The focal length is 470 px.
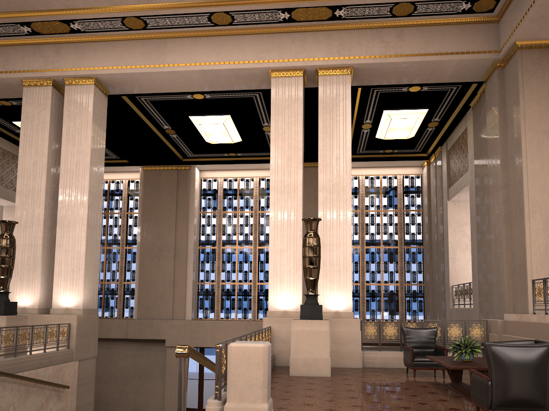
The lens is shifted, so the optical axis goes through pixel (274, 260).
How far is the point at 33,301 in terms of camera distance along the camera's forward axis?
10386 mm

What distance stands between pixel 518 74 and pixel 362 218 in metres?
8.45

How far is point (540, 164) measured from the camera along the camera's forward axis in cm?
890

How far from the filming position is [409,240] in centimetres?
1696

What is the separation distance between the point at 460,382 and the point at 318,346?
90.8 inches

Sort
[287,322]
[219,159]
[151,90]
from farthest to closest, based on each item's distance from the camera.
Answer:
[219,159] → [151,90] → [287,322]

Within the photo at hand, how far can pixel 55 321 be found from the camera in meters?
9.99

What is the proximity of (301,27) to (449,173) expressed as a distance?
6.81 m

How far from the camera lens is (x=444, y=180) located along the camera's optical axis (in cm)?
1473

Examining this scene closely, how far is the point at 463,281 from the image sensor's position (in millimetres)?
14117

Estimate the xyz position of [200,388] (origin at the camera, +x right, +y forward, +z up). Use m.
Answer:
(-2.61, 16.63, -4.56)

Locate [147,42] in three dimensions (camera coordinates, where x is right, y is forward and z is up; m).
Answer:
(-2.84, 10.56, 4.86)

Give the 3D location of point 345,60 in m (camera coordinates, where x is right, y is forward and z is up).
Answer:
(1.50, 10.06, 4.25)

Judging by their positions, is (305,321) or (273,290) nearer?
(305,321)

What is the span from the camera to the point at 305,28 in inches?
401

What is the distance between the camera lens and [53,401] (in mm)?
9103

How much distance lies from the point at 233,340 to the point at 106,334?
12.7 m

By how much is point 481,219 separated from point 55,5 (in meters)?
10.5

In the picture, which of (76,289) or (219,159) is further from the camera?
(219,159)

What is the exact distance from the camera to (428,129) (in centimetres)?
1409

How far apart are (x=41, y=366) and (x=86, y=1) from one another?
23.9 ft

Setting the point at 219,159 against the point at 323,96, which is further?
the point at 219,159

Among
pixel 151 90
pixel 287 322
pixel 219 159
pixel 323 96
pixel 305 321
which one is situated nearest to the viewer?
pixel 305 321
